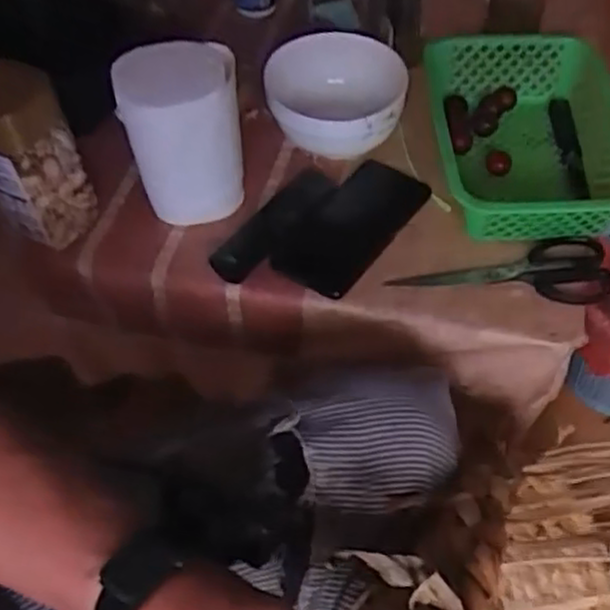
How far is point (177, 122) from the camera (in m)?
0.595
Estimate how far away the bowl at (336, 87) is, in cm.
72.8
